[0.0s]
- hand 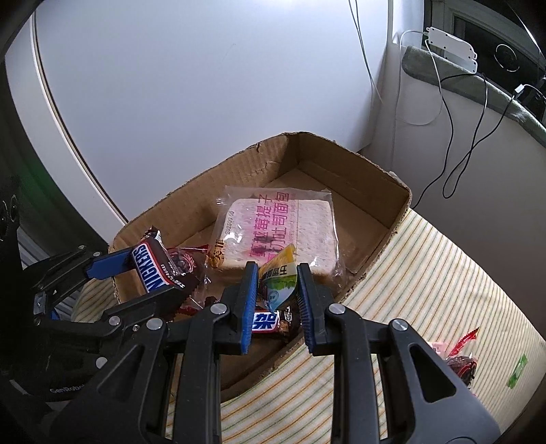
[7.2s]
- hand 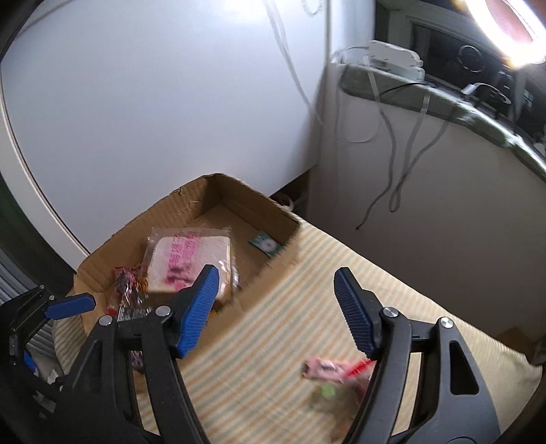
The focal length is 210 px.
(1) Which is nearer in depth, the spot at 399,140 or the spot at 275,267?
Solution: The spot at 275,267.
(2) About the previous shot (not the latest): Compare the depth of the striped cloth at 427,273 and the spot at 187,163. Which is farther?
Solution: The spot at 187,163.
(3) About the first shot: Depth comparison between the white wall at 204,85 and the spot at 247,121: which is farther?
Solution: The spot at 247,121.
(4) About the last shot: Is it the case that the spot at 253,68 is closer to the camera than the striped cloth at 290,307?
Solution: No.
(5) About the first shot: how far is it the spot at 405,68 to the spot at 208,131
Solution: 46.5 cm.
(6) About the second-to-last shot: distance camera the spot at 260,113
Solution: 27.5 cm.
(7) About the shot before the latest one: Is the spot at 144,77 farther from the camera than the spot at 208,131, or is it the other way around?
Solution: The spot at 208,131.
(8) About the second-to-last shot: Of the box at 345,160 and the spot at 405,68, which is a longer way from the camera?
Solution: The spot at 405,68.
